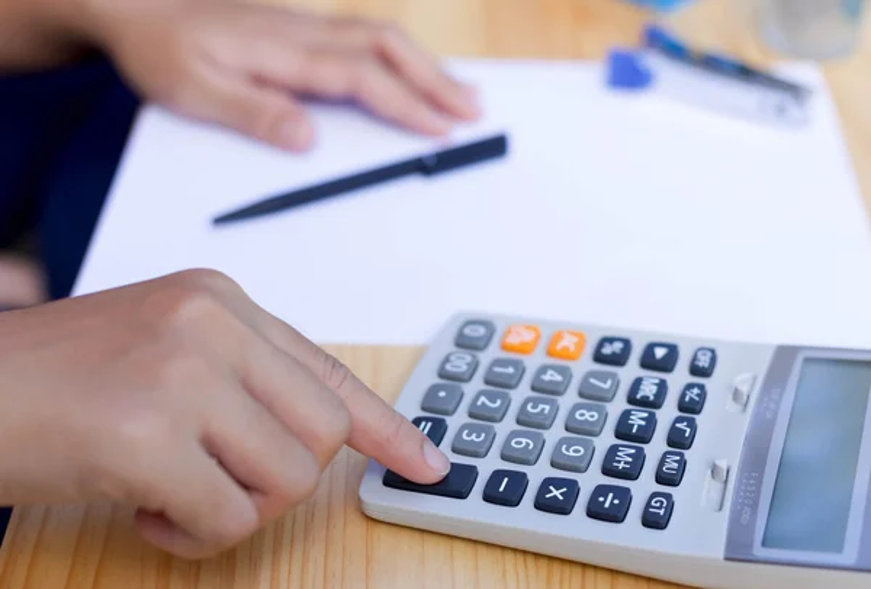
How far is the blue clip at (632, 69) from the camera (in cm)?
66.5
